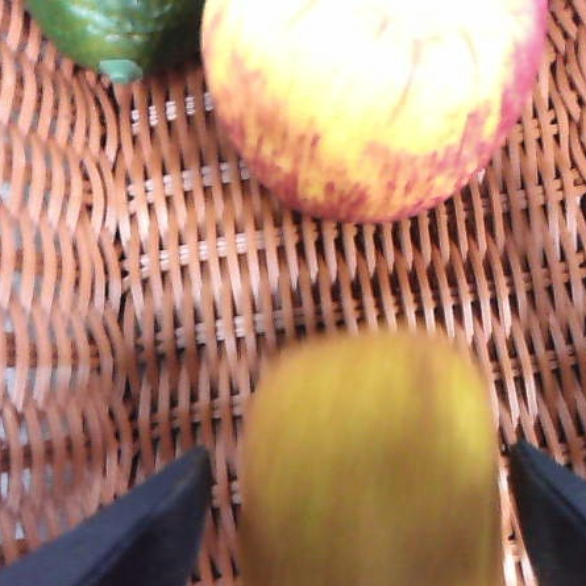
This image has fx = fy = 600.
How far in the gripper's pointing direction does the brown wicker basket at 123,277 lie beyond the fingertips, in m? 0.051 m.
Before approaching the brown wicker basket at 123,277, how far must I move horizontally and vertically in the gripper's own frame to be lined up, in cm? Left by 6.6 cm, then up by 2.4 cm.
